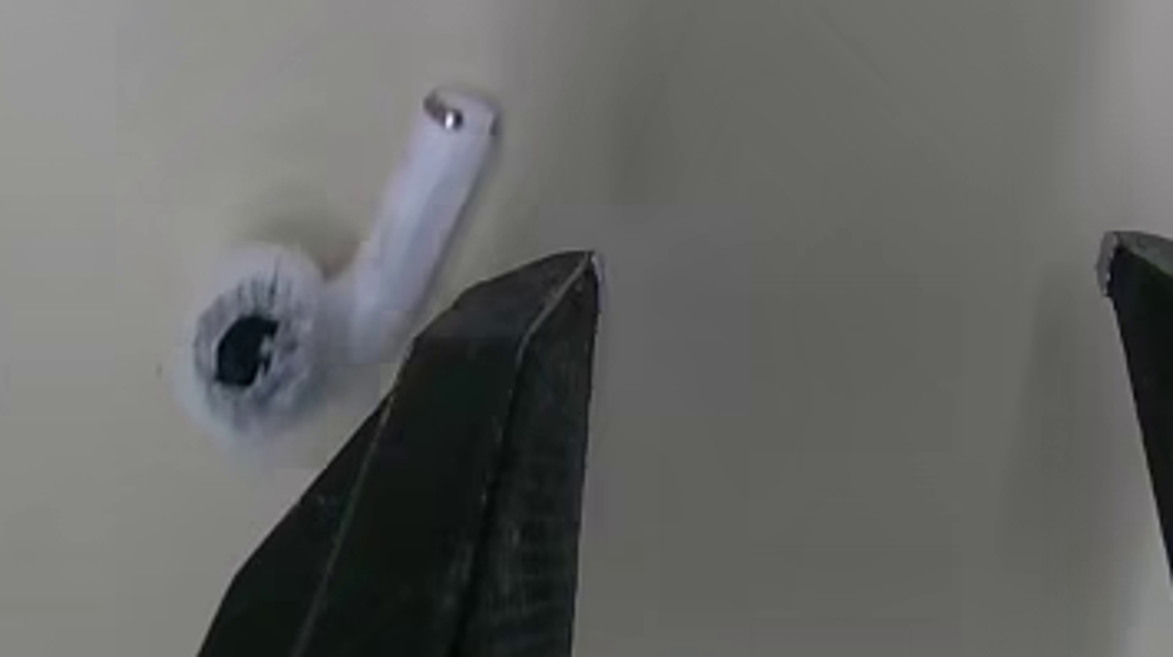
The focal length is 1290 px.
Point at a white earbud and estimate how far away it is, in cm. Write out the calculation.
Location: (275, 325)
Edge pixels: (185, 409), (485, 165)
Apparent size = sqrt((485 - 185)^2 + (409 - 165)^2) = 387 px
Actual size ≈ 3.2 cm
Distance = focal length * actual size / apparent size = 1290 * 3.2 / 387 = 10.7 cm
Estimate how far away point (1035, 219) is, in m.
0.117
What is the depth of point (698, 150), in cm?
11.1
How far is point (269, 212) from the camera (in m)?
0.106
